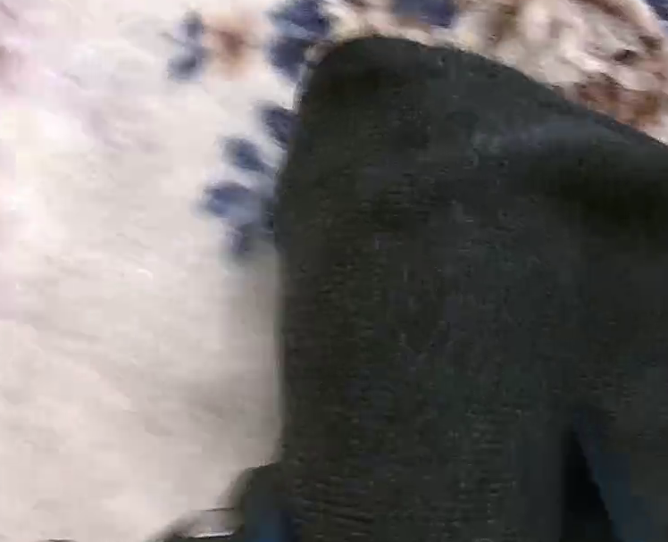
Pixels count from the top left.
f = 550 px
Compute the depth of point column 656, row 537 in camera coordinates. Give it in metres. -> 0.07 m.
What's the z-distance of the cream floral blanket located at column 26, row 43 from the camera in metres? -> 0.12 m.
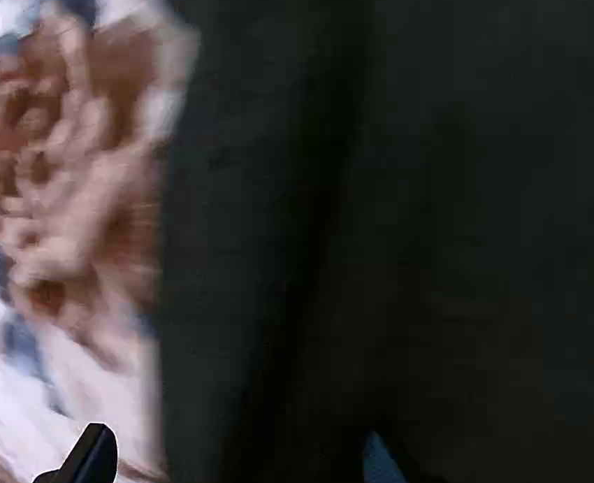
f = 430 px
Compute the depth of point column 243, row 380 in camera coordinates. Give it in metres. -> 0.13 m.
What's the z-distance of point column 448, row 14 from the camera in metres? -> 0.10 m.
